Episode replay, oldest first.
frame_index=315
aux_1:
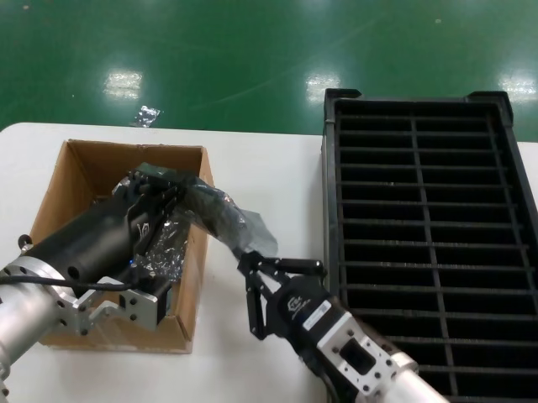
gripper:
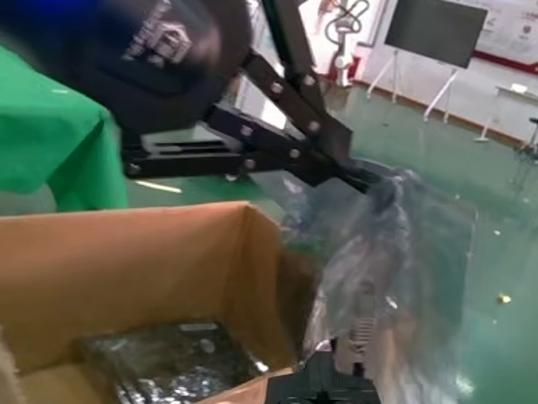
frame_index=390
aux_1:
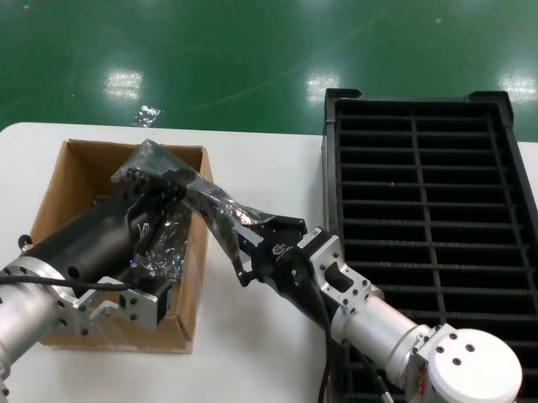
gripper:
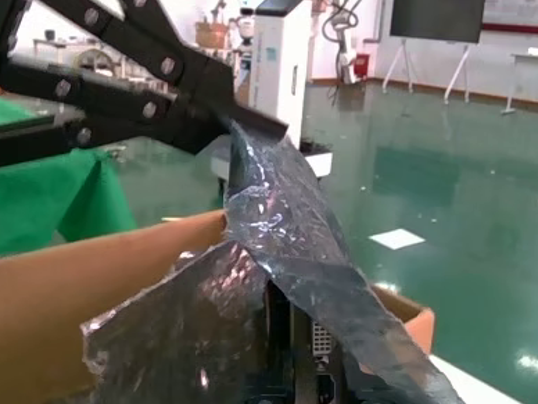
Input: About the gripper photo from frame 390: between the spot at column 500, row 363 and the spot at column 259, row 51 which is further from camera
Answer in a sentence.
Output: Of the spot at column 500, row 363 and the spot at column 259, row 51, the more distant from the viewpoint is the spot at column 259, row 51.
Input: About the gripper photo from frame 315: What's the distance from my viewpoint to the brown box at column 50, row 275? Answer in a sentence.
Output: The estimated depth of the brown box at column 50, row 275 from the camera is 49 centimeters.
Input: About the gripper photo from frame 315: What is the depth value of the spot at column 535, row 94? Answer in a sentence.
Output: The z-distance from the camera to the spot at column 535, row 94 is 673 centimeters.
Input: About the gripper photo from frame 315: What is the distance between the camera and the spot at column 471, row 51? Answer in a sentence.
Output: In camera coordinates, the spot at column 471, row 51 has a depth of 682 centimeters.
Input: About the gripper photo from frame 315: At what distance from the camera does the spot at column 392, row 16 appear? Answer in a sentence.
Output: The distance between the camera and the spot at column 392, row 16 comes out to 772 centimeters.
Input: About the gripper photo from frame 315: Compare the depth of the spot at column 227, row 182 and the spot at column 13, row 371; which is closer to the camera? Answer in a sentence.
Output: Weighing the spot at column 227, row 182 against the spot at column 13, row 371 for camera distance, the nearer is the spot at column 13, row 371.
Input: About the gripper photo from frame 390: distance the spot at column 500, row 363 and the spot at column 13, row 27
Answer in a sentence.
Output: The real-world distance between the spot at column 500, row 363 and the spot at column 13, row 27 is approximately 199 centimeters.
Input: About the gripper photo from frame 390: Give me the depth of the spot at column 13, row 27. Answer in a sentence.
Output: Along the camera's viewing axis, the spot at column 13, row 27 is 16 centimeters out.
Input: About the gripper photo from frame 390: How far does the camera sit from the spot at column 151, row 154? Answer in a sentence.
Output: Along the camera's viewing axis, the spot at column 151, row 154 is 409 centimeters out.
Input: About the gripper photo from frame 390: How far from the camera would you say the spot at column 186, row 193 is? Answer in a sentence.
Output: The distance between the camera and the spot at column 186, row 193 comes out to 330 centimeters.
